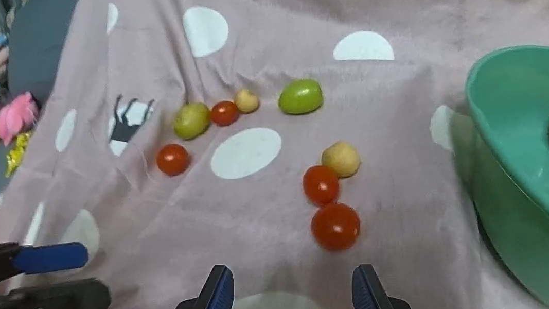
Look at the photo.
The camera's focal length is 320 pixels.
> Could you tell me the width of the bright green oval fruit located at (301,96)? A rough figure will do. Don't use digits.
Four centimetres
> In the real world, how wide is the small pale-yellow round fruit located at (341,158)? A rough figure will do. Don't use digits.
Three centimetres
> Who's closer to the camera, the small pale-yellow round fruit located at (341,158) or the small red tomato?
The small pale-yellow round fruit
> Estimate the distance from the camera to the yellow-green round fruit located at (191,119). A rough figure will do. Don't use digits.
Thirty-one centimetres
